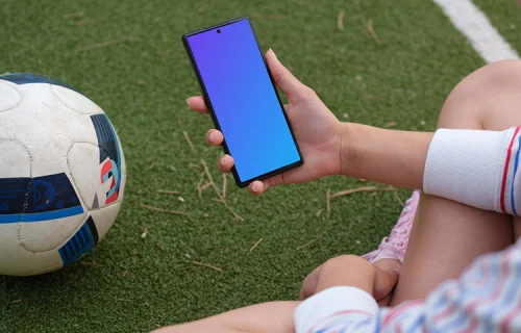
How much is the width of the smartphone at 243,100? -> 62 mm.
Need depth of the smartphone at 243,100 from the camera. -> 856 mm.
